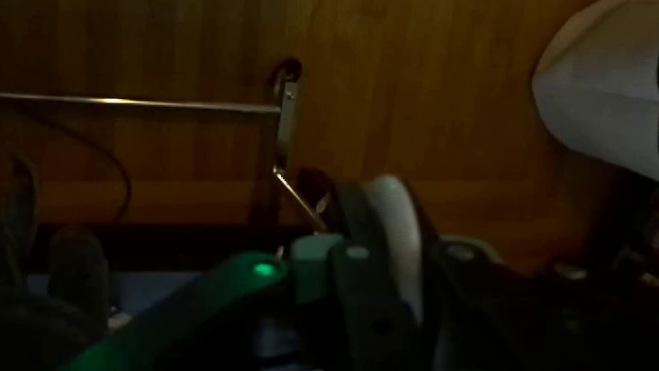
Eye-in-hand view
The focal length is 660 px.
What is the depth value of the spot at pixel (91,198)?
It's roughly 47.9 inches from the lens.

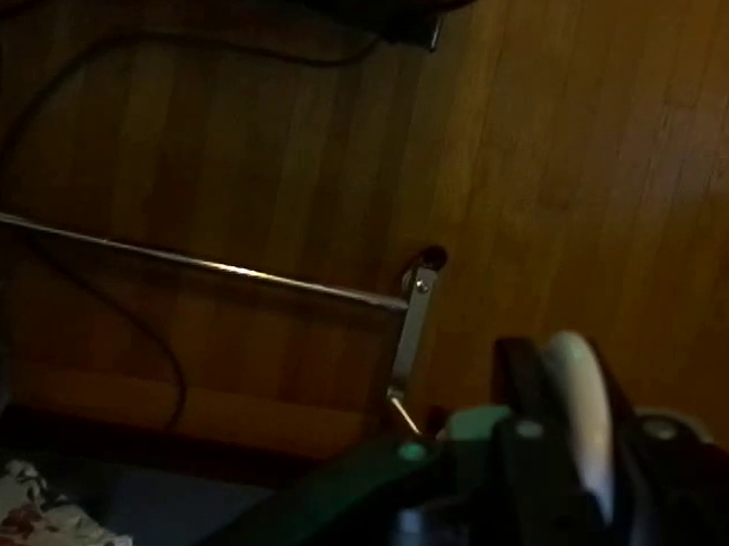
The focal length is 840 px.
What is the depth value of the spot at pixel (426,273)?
It's roughly 43.7 inches from the lens.

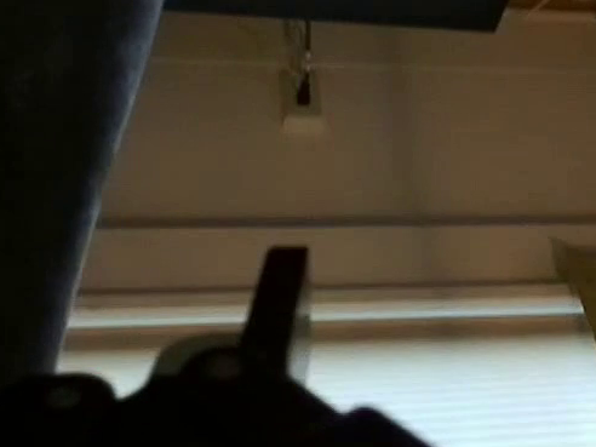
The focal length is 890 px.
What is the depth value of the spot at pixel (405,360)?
It's roughly 50.7 inches from the lens.

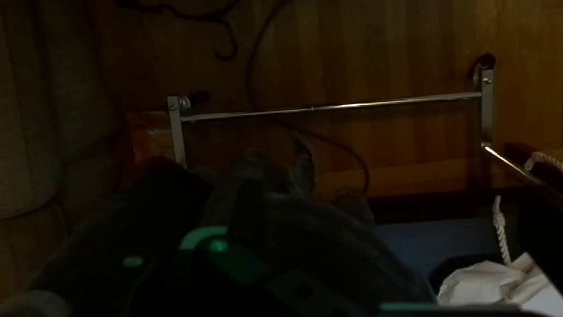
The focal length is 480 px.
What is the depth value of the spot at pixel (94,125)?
It's roughly 41.8 inches from the lens.

